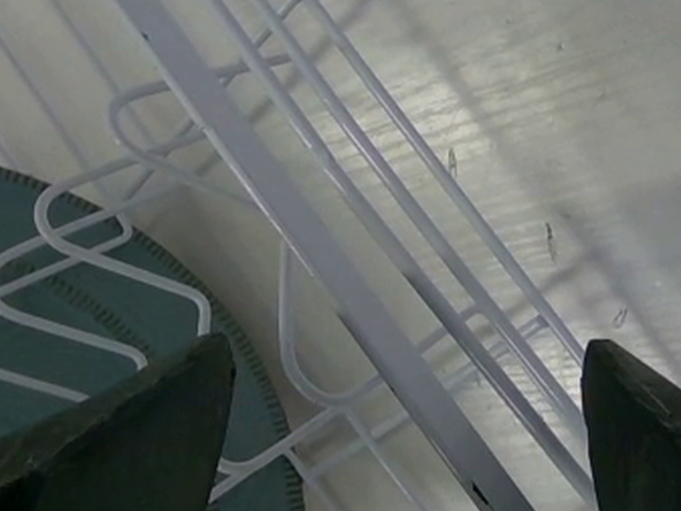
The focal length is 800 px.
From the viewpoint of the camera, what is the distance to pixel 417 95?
234mm

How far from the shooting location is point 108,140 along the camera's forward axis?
303 mm

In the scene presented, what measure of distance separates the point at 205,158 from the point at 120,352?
0.071 metres

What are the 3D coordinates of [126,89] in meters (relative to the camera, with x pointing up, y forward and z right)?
(0.059, 0.292, -0.075)

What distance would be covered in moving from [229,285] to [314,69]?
0.284 ft

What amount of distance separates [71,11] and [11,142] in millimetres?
64

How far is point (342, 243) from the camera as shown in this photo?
260mm

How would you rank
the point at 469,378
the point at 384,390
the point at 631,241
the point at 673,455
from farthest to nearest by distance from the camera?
the point at 384,390 > the point at 469,378 > the point at 631,241 > the point at 673,455

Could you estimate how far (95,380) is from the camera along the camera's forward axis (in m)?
0.267

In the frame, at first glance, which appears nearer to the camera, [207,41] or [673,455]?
[673,455]

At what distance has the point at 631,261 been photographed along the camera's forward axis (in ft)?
0.696

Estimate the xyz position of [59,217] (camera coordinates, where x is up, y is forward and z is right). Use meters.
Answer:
(0.012, 0.263, -0.088)

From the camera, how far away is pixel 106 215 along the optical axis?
263 mm

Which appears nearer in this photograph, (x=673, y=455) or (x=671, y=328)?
(x=673, y=455)

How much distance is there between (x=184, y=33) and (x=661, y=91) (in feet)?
0.501

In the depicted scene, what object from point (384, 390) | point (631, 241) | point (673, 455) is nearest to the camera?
point (673, 455)

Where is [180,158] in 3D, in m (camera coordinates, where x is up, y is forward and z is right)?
(0.034, 0.286, -0.055)

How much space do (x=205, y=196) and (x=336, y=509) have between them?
122 mm

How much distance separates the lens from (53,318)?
264 mm

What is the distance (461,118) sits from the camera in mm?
228

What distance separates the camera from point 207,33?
0.267 meters

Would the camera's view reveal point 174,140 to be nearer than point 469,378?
No

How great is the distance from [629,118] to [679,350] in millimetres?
66
